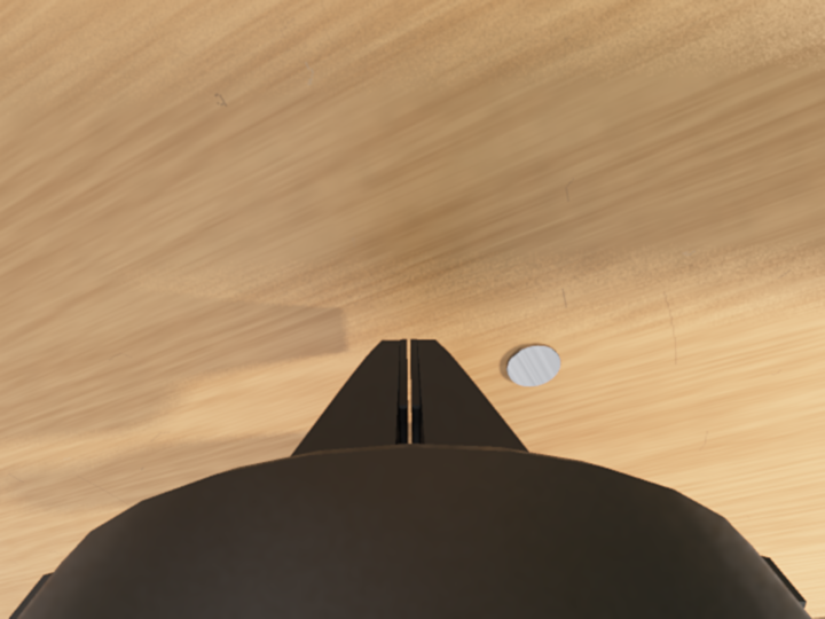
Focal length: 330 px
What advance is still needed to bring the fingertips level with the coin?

0.7 inches

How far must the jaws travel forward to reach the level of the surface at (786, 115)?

0.6 inches

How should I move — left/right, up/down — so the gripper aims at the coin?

right: 1.8 inches, down: 0.6 inches

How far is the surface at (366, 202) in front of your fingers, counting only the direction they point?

0.8 inches

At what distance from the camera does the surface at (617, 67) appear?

3.1 inches

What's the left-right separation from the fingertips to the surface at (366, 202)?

left: 0.5 inches

